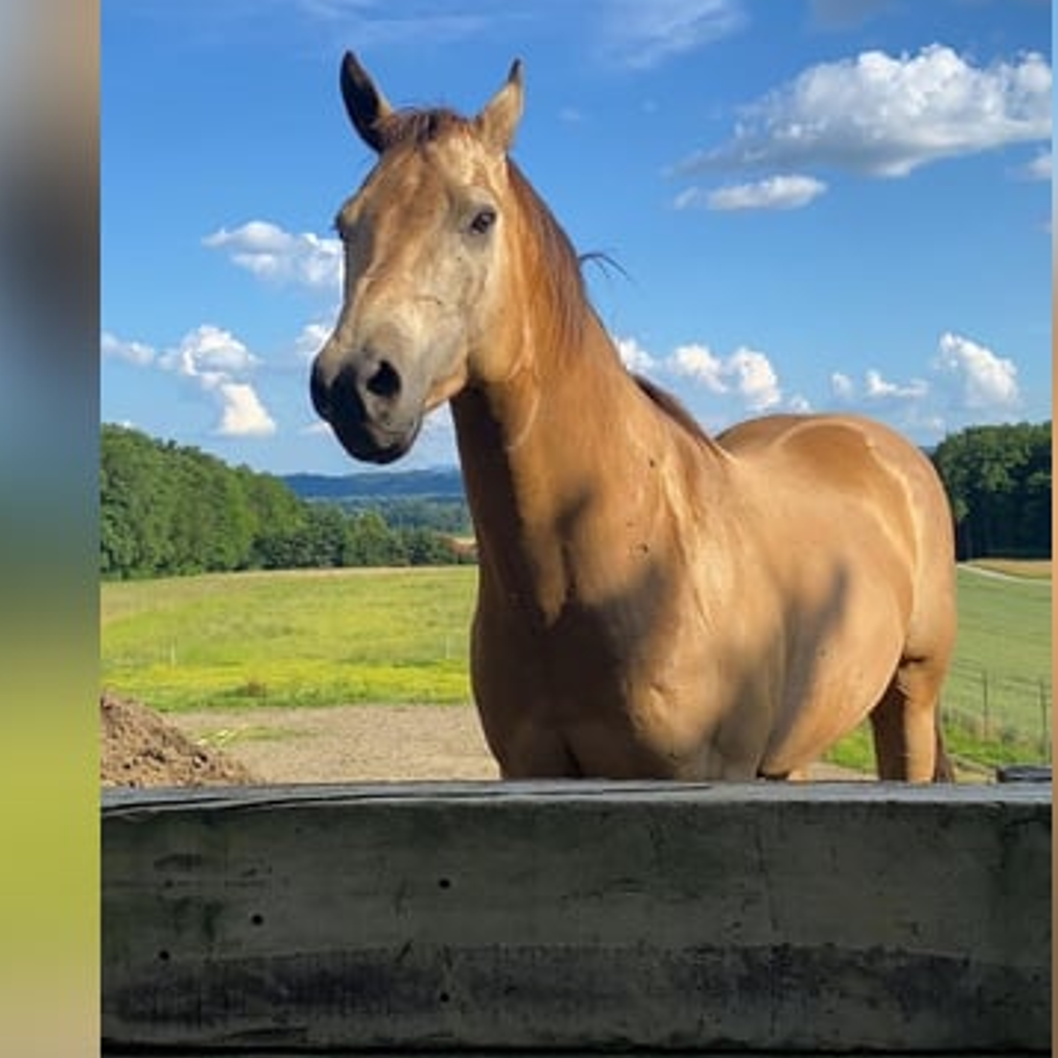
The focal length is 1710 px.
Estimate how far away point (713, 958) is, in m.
1.637
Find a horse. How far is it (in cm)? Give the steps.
Pixel: (625, 497)
Edge pixels: (341, 60), (914, 781)
Size in pixels = sqrt((914 - 341)**2 + (781 - 60)**2) = 921 px
Actual size ~ 165.0 cm
Depth = focal length * actual size / size in pixels = 1710 * 165.0 / 921 = 306.4 cm
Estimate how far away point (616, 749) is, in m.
3.009
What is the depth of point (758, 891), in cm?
163.7
